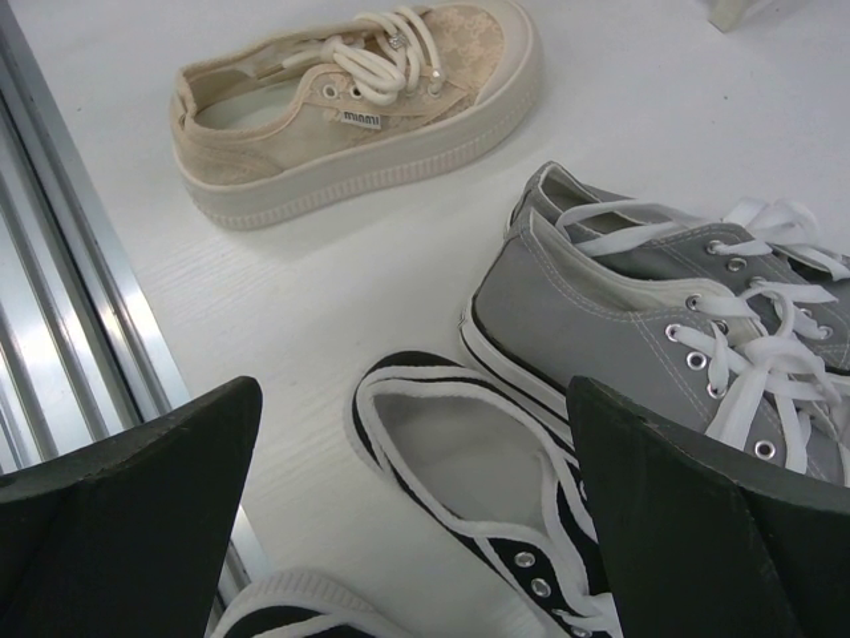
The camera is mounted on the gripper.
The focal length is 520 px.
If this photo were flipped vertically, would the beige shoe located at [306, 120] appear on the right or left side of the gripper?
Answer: Left
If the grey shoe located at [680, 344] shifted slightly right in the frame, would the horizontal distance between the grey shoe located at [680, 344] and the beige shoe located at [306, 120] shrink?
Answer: No
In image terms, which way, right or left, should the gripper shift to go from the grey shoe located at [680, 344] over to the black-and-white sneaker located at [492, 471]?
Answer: Left
